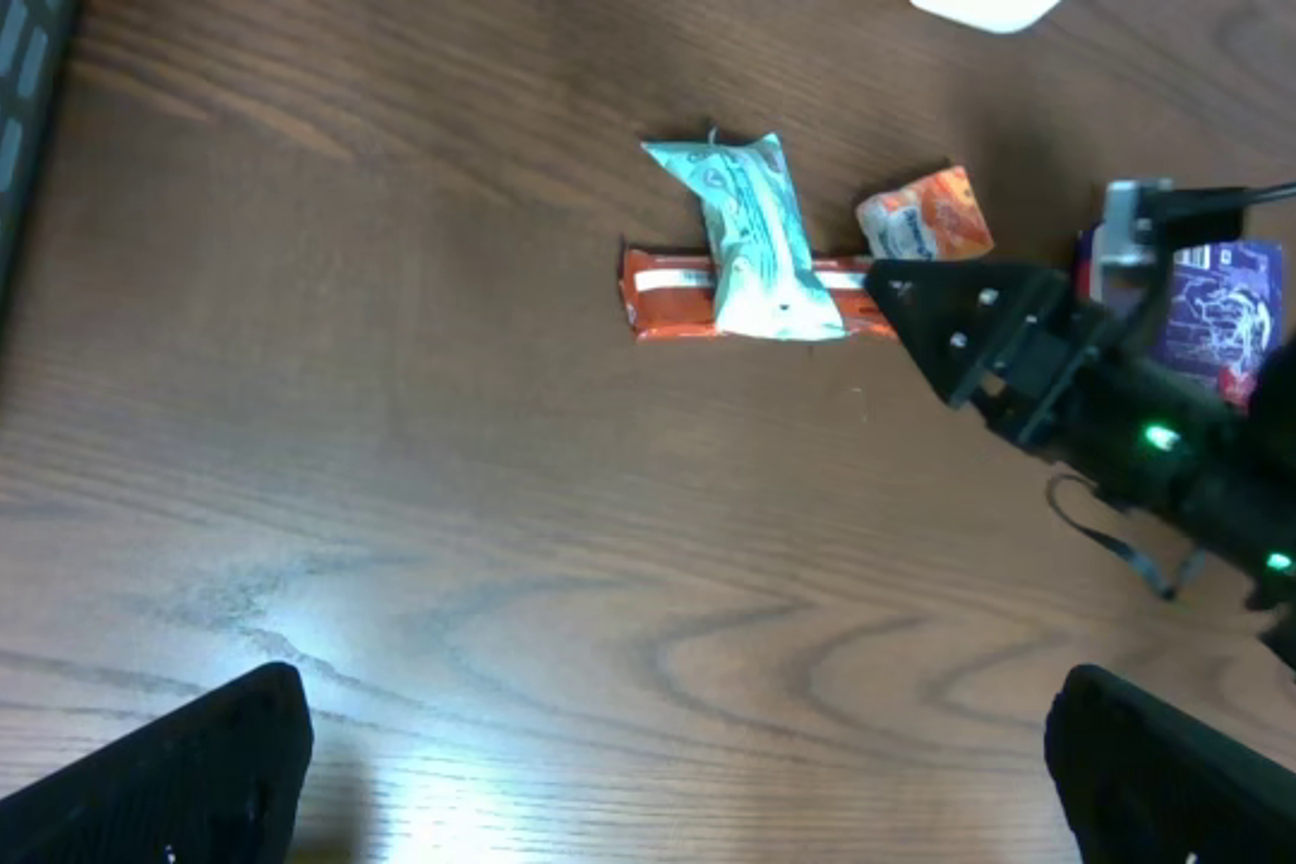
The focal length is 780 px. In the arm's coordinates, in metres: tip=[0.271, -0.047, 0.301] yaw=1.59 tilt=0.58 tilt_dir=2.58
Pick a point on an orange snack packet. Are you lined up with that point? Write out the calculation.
Orange snack packet: pixel (663, 279)
Where the gripper would land: (456, 509)
Gap right in the picture ~ 0.099 m
Gap up in the picture ~ 0.118 m
Picture right, in the arm's axes = (cos(yaw), sin(yaw)) = (cos(1.59), sin(1.59)) = (-0.019, 1.000)
Picture up, in the arm's axes = (-sin(yaw), cos(yaw)) = (-1.000, -0.019)
Move = gap right * picture right + gap up * picture up = 0.099 * (-0.019, 1.000) + 0.118 * (-1.000, -0.019) = (-0.120, 0.097) m
New position = tip + move = (0.271, -0.047) + (-0.120, 0.097) = (0.151, 0.050) m
Distance to move = sqrt((-0.120)**2 + 0.097**2) = 0.154 m
Lined up (within 0.02 m)? 0.154 >= 0.02, so no
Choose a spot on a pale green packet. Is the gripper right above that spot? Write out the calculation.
Pale green packet: pixel (776, 303)
Where the gripper would land: (456, 509)
Gap right in the picture ~ 0.143 m
Gap up in the picture ~ 0.102 m
Picture right, in the arm's axes = (cos(yaw), sin(yaw)) = (cos(1.59), sin(1.59)) = (-0.019, 1.000)
Picture up, in the arm's axes = (-sin(yaw), cos(yaw)) = (-1.000, -0.019)
Move = gap right * picture right + gap up * picture up = 0.143 * (-0.019, 1.000) + 0.102 * (-1.000, -0.019) = (-0.105, 0.141) m
New position = tip + move = (0.271, -0.047) + (-0.105, 0.141) = (0.166, 0.094) m
Distance to move = sqrt((-0.105)**2 + 0.141**2) = 0.176 m
Lined up (within 0.02 m)? 0.176 >= 0.02, so no
